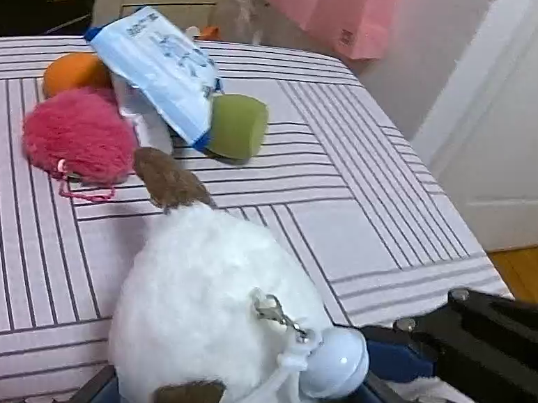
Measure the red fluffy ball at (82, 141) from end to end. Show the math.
Real span: about 5.4 cm
Opposite edges: (48, 176), (117, 107)
Span in pixels = sqrt((117 - 48)^2 + (176 - 107)^2) = 98 px
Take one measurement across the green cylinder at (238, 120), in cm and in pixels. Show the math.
Real span: about 4.2 cm
Opposite edges: (231, 162), (243, 95)
Span in pixels = sqrt((243 - 231)^2 + (162 - 95)^2) = 68 px
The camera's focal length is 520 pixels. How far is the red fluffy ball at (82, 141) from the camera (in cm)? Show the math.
Depth = focal length * real span / span in pixels = 520 * 5.4 / 98 = 28.7 cm
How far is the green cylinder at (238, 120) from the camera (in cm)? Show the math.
Depth = focal length * real span / span in pixels = 520 * 4.2 / 68 = 32.1 cm
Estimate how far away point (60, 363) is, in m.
0.21
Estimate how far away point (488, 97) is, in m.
0.84
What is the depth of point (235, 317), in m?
0.14
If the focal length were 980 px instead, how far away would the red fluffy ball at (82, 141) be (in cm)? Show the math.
Depth = focal length * real span / span in pixels = 980 * 5.4 / 98 = 54.0 cm
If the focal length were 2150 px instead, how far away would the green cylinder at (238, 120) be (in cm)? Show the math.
Depth = focal length * real span / span in pixels = 2150 * 4.2 / 68 = 132.8 cm
